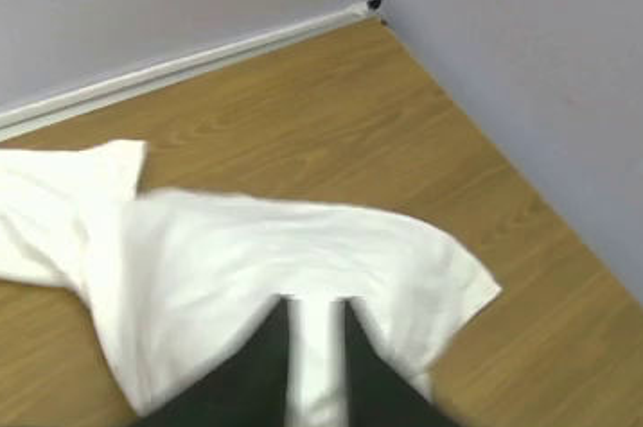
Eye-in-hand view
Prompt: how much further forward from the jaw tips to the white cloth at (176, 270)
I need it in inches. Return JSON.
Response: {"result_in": 9.2}

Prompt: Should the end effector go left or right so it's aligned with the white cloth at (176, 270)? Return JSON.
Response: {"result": "left"}

